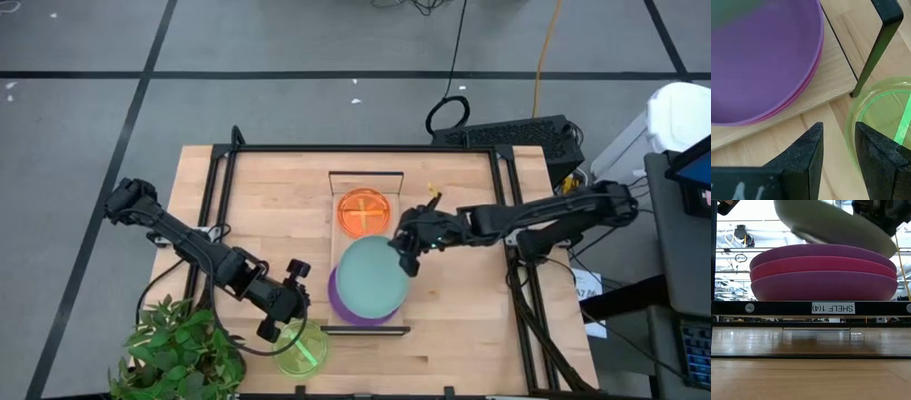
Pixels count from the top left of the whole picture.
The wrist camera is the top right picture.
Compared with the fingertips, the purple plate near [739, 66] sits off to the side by 118 mm left.
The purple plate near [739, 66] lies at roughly 229 mm from the camera.
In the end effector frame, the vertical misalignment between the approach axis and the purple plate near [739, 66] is 20 mm up.
